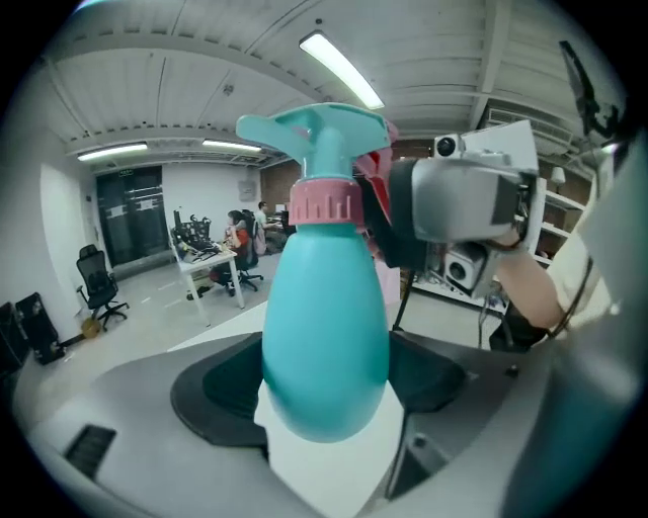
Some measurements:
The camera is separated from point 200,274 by 7.2 feet.
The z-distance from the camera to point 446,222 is 0.3 feet.
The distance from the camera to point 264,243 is 8.0 feet.
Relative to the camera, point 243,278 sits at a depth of 7.8 feet.
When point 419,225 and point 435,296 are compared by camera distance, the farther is point 435,296.
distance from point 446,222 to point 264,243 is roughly 8.5 feet
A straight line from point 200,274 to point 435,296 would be 12.9 feet long.
